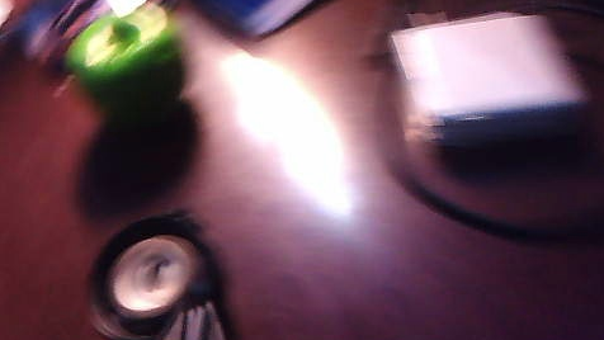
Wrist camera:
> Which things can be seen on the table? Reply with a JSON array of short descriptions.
["round green object", "white box-shaped object", "dark cable", "round object with a black rim and a pale centre", "partly visible blue object"]
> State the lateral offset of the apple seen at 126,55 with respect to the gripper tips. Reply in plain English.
With respect to the gripper tips, the lateral displacement of the apple seen at 126,55 is 7 cm to the left.
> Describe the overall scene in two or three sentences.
A blurry view shows several objects spread over a dark reddish-brown surface, with a bright glare near the middle. A round green item is at the upper left, and a white box-shaped item is at the upper right near a dark cable. A round item with a black rim and a pale centre sits at the lower left.
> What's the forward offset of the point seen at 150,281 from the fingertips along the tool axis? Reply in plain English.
The approach depth from the fingertips to the point seen at 150,281 is about 12 cm.
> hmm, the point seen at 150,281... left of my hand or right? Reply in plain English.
In this image, the point seen at 150,281 sits on the gripper's left.
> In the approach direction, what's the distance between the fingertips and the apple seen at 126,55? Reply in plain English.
To be level with the apple seen at 126,55, the gripper must still advance 25 cm.
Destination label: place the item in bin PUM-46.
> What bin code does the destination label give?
PUM-46
